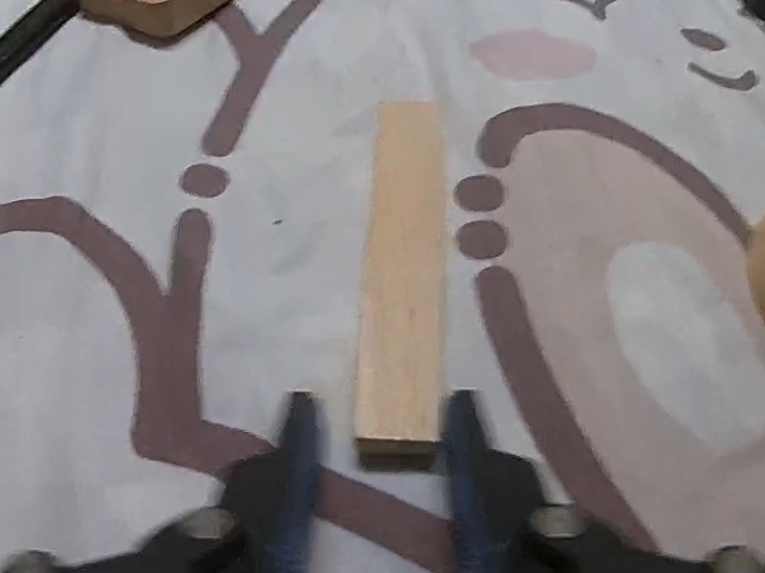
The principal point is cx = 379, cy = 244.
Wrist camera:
**Question:** Assuming the axes x right, y down, z forward, what is the location of the long wooden strip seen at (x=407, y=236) in cm relative to the camera?
**Answer:** (0.7, -0.6, 14.2)

